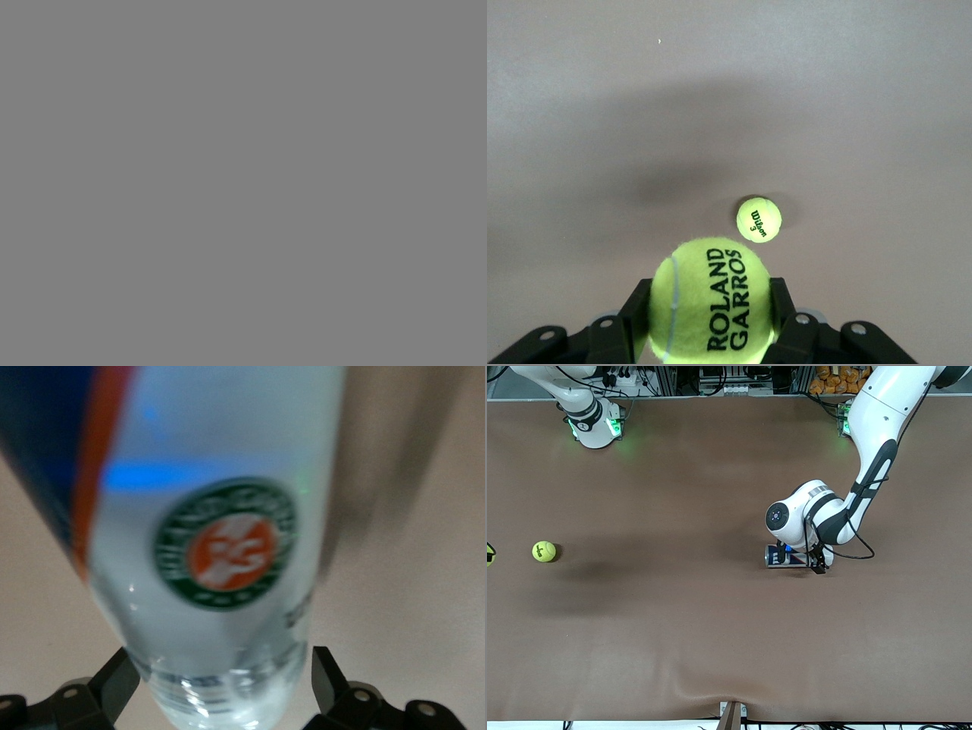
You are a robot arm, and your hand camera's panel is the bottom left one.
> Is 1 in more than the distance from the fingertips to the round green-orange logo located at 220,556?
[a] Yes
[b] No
b
